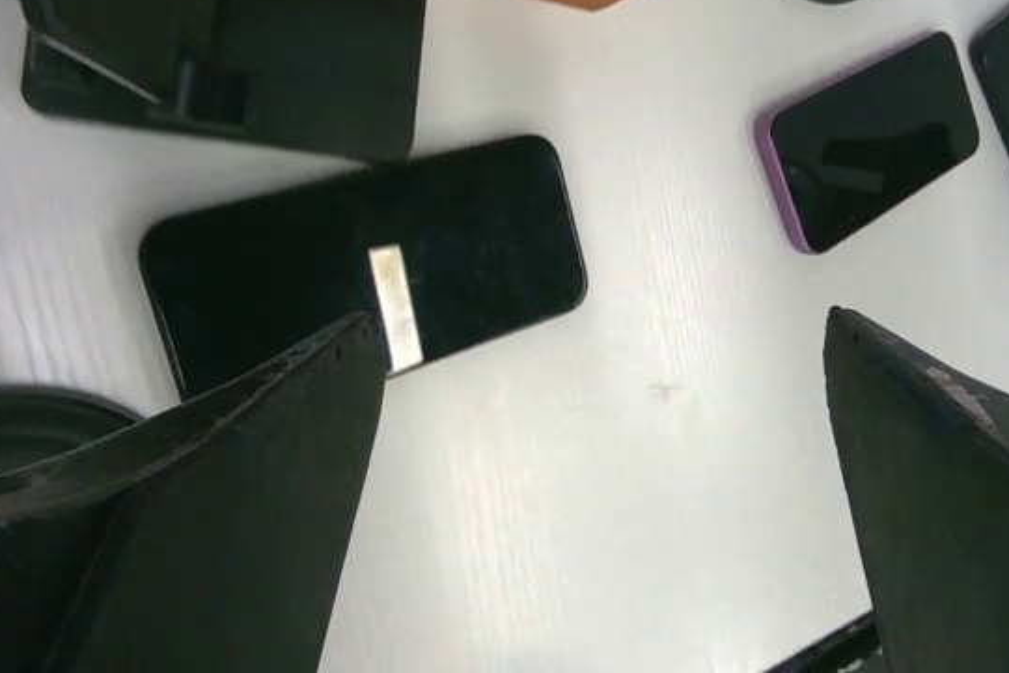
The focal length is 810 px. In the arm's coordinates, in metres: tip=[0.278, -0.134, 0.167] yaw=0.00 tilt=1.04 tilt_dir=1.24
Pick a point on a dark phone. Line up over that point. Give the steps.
Dark phone: at (426, 243)
Going straight down, the gripper lands at: (392, 309)
Error right in the picture ~ 0.011 m
Error up in the picture ~ 0.024 m
Picture right, in the arm's axes = (cos(yaw), sin(yaw)) = (cos(0.00), sin(0.00)) = (1.000, 0.000)
Picture up, in the arm's axes = (-sin(yaw), cos(yaw)) = (0.000, 1.000)
Move = error right * picture right + error up * picture up = 0.011 * (1.000, 0.000) + 0.024 * (0.000, 1.000) = (0.011, 0.024) m
Goal = tip + move = (0.278, -0.134) + (0.011, 0.024) = (0.289, -0.110) m
Length of the move = sqrt(0.011**2 + 0.024**2) = 0.026 m
Already lined up (within 0.02 m)? 0.026 >= 0.02, so no
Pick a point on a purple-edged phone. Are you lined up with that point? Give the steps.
Purple-edged phone: at (875, 133)
Going straight down, the gripper lands at: (392, 309)
Error right in the picture ~ 0.233 m
Error up in the picture ~ 0.081 m
Picture right, in the arm's axes = (cos(yaw), sin(yaw)) = (cos(0.00), sin(0.00)) = (1.000, 0.000)
Picture up, in the arm's axes = (-sin(yaw), cos(yaw)) = (0.000, 1.000)
Move = error right * picture right + error up * picture up = 0.233 * (1.000, 0.000) + 0.081 * (0.000, 1.000) = (0.233, 0.081) m
Goal = tip + move = (0.278, -0.134) + (0.233, 0.081) = (0.511, -0.053) m
Length of the move = sqrt(0.233**2 + 0.081**2) = 0.247 m
Lined up (within 0.02 m)? 0.247 >= 0.02, so no
